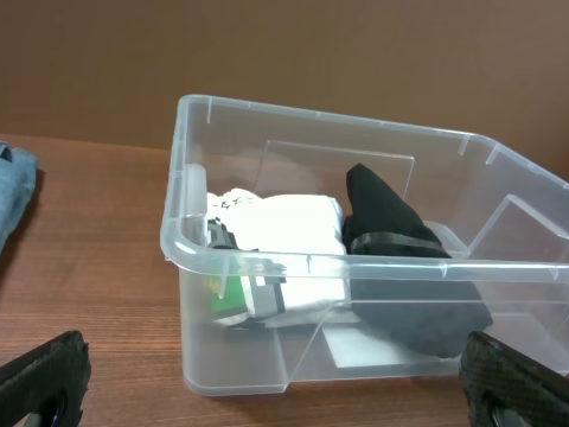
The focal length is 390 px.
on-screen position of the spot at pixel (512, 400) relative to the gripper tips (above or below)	below
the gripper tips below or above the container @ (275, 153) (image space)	below
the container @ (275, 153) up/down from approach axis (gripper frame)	down 1.8 in
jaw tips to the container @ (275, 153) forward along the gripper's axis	12.4 in
